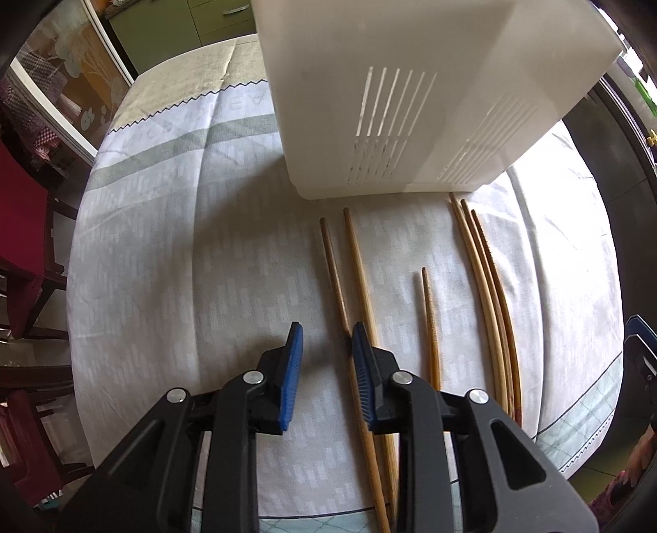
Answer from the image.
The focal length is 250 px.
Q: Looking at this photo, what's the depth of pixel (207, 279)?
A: Close to 14.0 centimeters.
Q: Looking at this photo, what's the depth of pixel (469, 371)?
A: Close to 13.1 centimeters.
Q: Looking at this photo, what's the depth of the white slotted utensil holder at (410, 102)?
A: Close to 7.4 centimeters.
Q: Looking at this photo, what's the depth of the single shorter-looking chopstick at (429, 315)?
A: Close to 13.6 centimeters.
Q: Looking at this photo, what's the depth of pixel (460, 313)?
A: Close to 13.9 centimeters.
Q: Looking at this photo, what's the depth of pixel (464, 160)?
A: Close to 11.1 centimeters.
